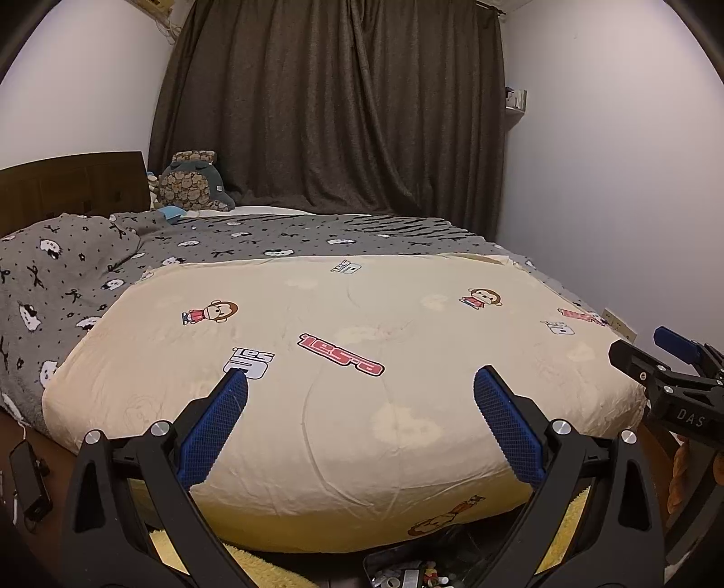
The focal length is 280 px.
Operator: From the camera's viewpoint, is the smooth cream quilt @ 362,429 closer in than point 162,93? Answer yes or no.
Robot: Yes
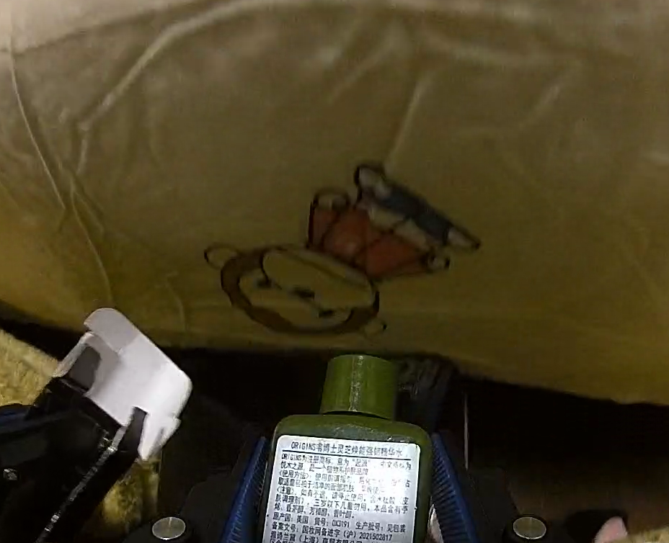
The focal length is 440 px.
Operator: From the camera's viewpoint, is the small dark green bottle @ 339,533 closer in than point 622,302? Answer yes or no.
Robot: Yes
